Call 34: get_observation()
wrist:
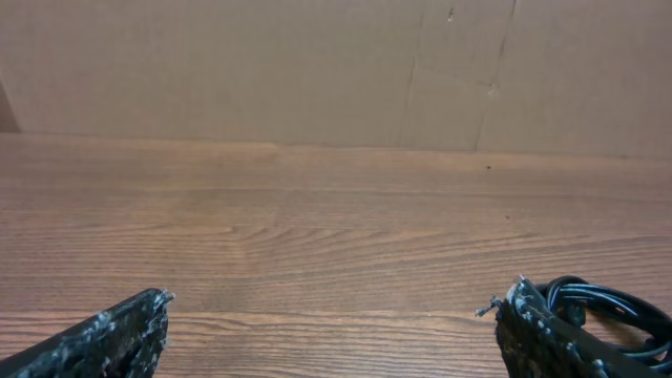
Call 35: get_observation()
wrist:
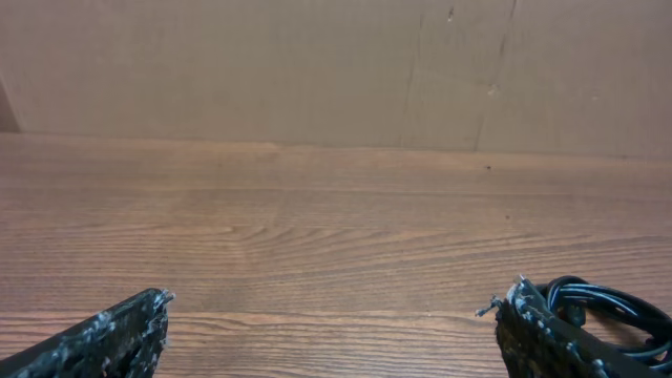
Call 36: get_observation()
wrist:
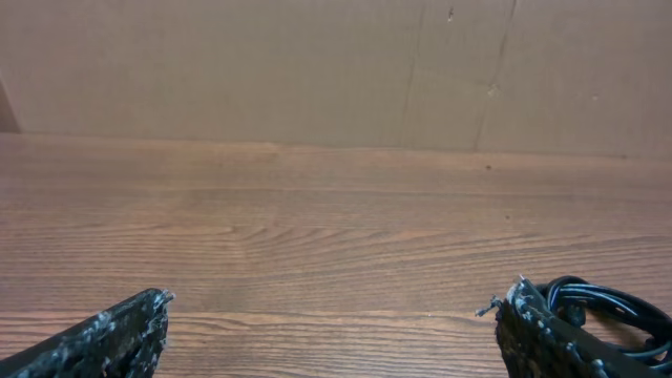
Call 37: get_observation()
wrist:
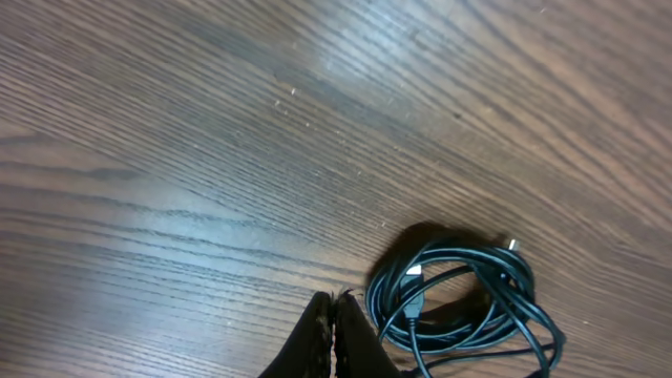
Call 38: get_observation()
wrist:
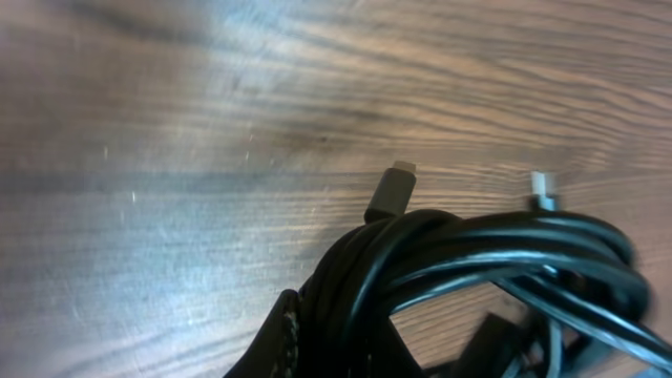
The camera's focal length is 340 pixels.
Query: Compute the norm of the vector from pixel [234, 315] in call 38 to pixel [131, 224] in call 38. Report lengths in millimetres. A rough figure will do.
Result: My estimate is 80 mm.
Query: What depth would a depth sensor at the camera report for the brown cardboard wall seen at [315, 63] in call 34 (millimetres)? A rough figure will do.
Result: I'd say 556 mm.
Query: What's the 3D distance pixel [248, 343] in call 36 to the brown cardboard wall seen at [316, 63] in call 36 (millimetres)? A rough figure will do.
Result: I get 438 mm.
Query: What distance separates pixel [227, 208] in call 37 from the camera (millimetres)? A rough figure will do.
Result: About 204 mm.
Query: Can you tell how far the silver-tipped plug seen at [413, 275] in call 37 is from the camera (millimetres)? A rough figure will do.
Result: Approximately 221 mm.
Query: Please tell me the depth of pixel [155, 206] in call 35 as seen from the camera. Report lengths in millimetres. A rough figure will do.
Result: 423 mm or so.
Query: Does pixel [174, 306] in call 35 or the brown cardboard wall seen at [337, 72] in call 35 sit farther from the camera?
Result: The brown cardboard wall seen at [337, 72] in call 35 is farther.
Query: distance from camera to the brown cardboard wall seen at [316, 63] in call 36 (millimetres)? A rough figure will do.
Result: The depth is 557 mm.
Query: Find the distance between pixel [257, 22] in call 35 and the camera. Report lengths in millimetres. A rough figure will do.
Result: Around 523 mm.
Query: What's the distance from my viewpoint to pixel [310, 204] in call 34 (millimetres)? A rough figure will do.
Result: Looks like 449 mm.
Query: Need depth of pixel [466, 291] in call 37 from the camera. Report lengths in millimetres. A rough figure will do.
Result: Pixel [466, 291] in call 37 sits about 246 mm away.
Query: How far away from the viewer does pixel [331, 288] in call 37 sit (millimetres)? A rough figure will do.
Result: I'd estimate 233 mm.
